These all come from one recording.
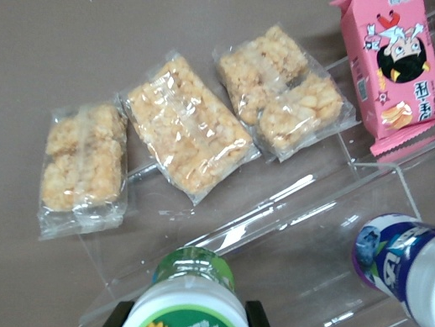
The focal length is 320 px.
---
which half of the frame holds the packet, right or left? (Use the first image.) Left.
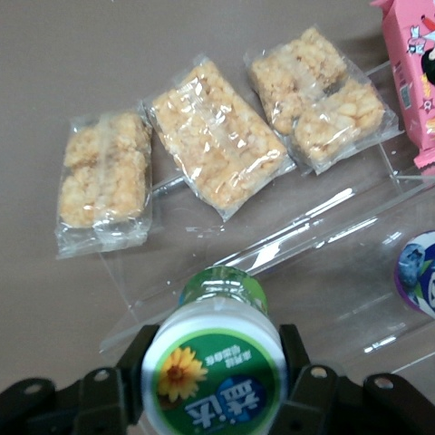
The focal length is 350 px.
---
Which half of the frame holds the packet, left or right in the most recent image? Left.
